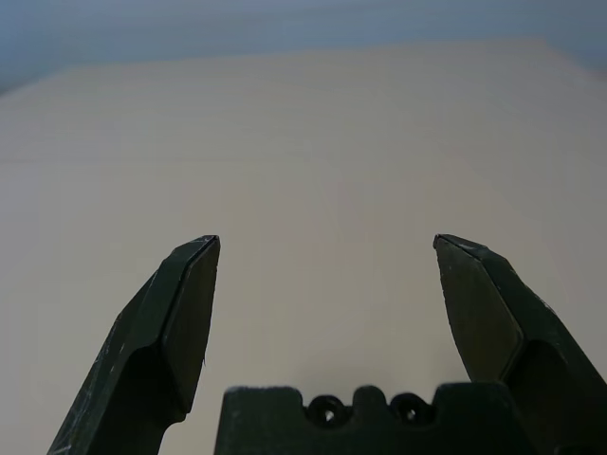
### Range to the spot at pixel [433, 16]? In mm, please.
about 618 mm

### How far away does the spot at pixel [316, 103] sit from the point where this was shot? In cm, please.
about 54.3 cm

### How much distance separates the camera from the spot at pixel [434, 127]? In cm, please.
about 44.5 cm

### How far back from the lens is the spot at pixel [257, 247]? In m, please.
about 0.306 m

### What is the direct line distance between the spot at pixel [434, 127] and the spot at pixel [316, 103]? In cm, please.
about 17.9 cm

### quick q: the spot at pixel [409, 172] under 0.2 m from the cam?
no

